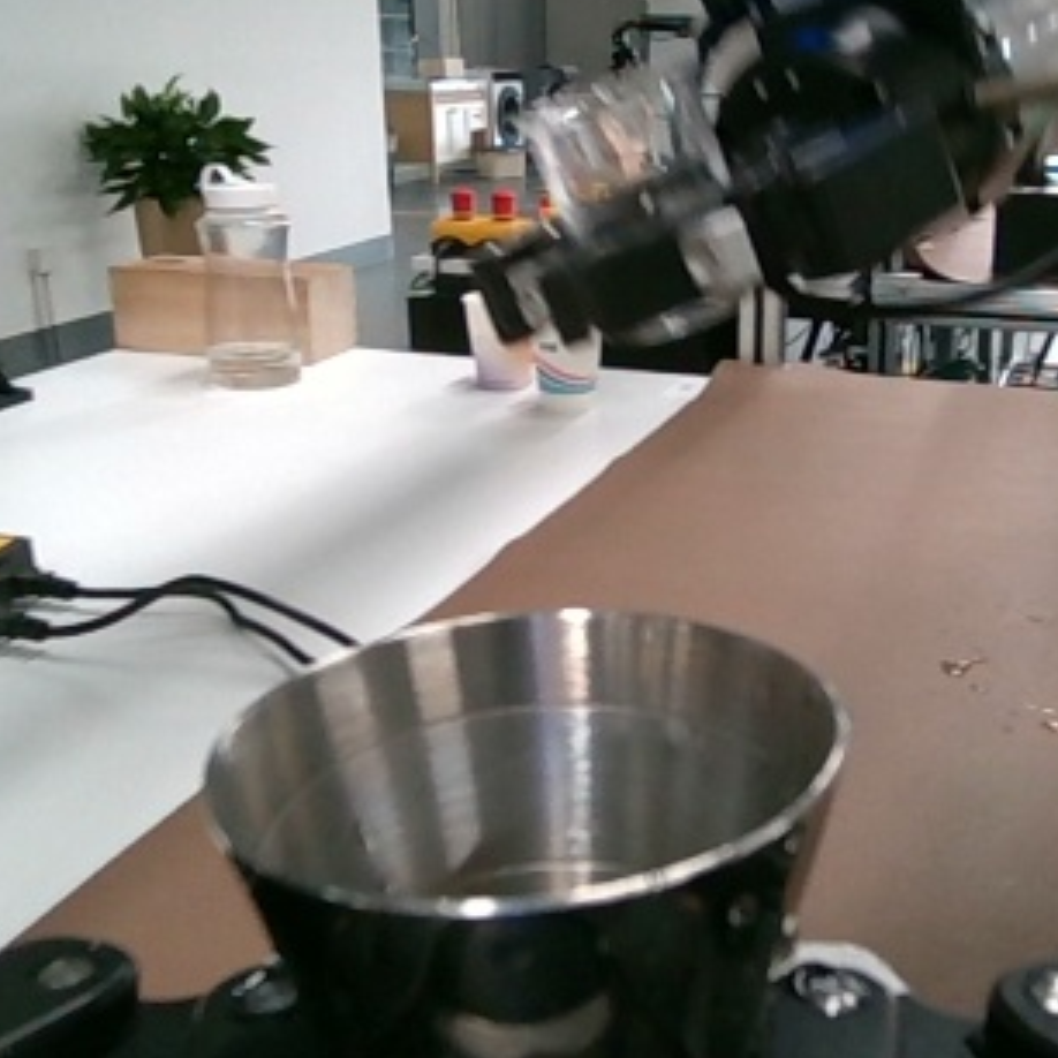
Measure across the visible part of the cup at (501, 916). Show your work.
Real size ≈ 3.9 cm
Opposite edges: (245, 888), (781, 948)
Size in pixels = sqrt((781 - 245)^2 + (948 - 888)^2) = 539 px
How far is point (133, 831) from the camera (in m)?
0.570
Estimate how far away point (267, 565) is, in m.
0.858
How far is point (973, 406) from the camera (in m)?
1.212
